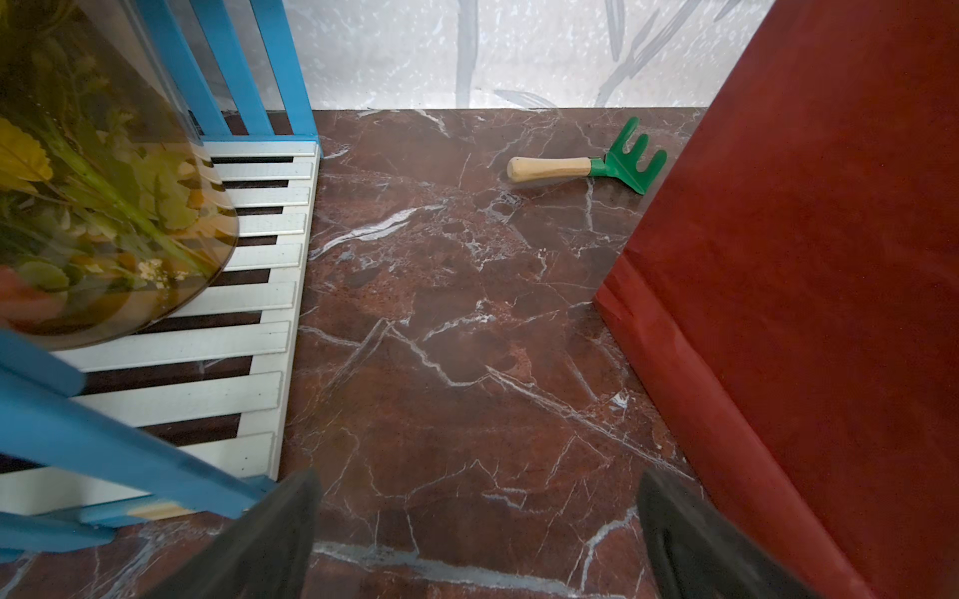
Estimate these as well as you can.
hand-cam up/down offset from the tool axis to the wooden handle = up by 4.5 centimeters
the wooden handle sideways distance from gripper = right by 4.5 centimeters
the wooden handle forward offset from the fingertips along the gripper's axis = 27.5 centimeters
